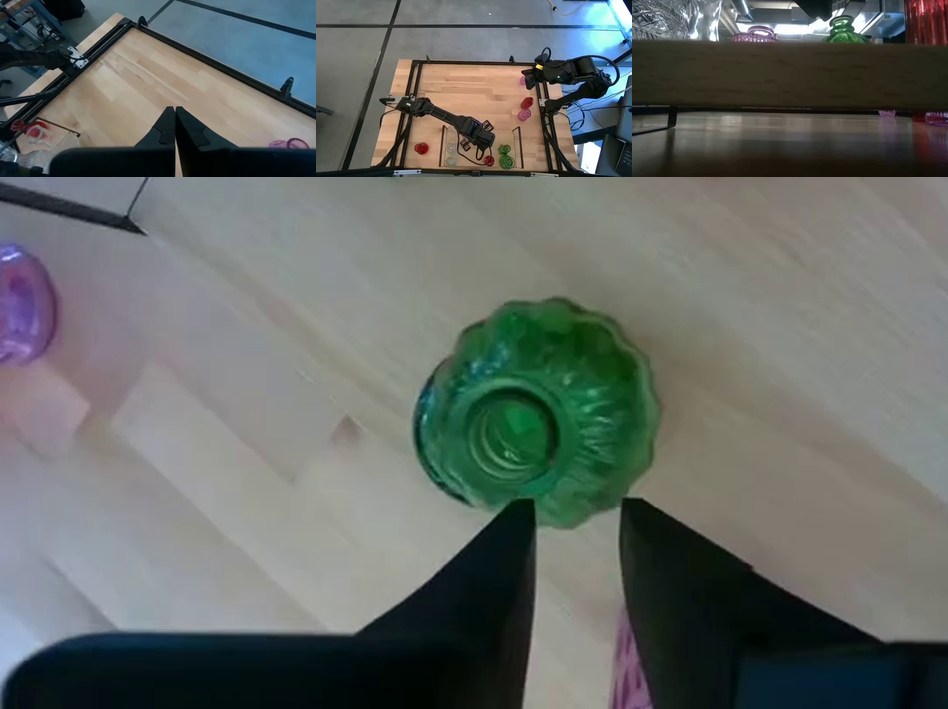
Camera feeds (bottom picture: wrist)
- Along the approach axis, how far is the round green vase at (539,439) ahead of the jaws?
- Approximately 0.026m.
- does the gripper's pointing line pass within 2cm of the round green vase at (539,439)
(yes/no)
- yes
